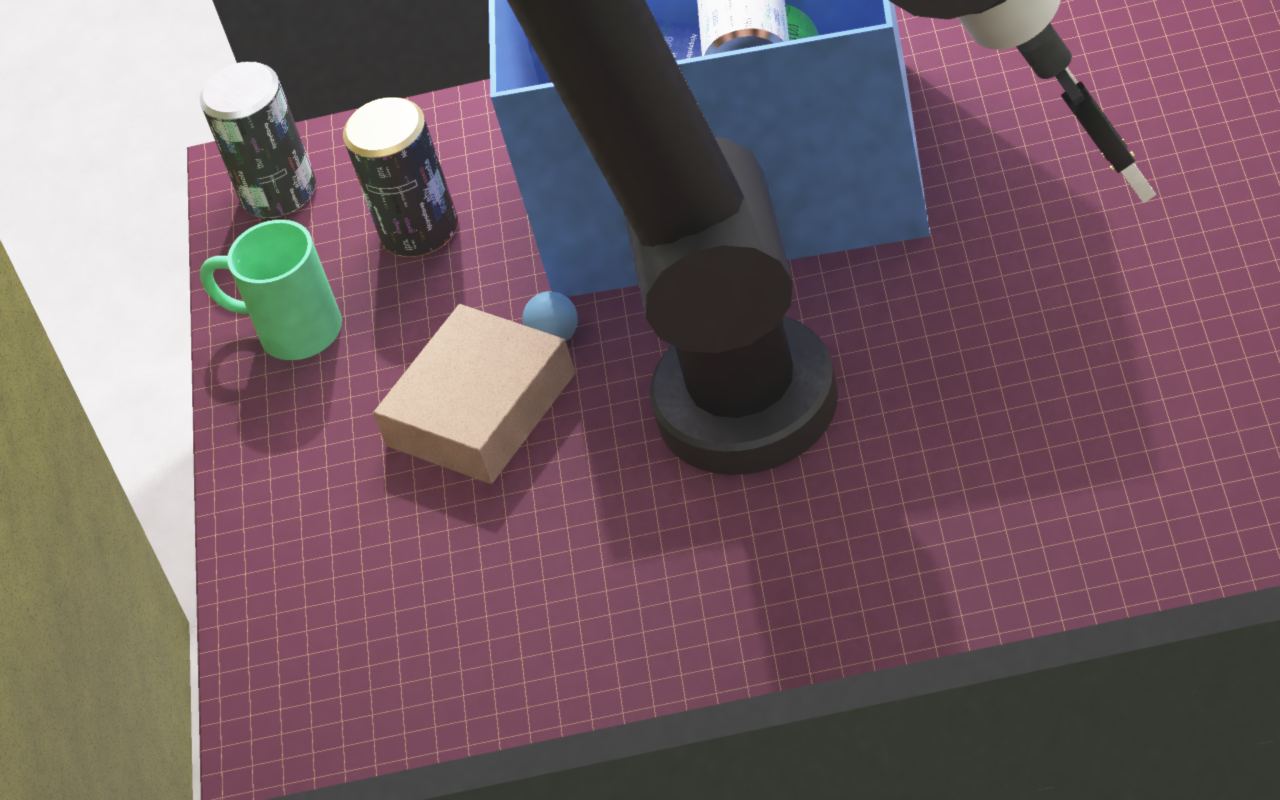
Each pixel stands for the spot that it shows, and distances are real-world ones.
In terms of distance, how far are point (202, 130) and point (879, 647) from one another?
168.8 cm

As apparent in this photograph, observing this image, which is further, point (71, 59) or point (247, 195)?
point (71, 59)

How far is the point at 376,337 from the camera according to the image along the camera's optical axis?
2492mm

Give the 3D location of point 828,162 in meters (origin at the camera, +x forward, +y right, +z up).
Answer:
(2.385, 0.143, 0.180)

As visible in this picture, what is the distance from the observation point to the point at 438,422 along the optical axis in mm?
2361

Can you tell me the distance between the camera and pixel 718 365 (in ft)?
7.46

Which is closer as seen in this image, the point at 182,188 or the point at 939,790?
the point at 939,790

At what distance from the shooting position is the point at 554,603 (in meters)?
2.28

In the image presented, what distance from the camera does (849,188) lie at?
2406mm

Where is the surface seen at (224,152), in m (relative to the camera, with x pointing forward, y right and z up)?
(2.558, -0.338, 0.201)

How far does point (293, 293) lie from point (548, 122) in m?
0.26

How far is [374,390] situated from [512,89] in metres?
0.26

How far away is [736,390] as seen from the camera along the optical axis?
2292 mm

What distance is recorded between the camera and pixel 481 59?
3.12 metres

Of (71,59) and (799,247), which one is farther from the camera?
(71,59)

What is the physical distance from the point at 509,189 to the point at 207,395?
303 mm

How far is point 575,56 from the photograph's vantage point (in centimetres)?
204.2
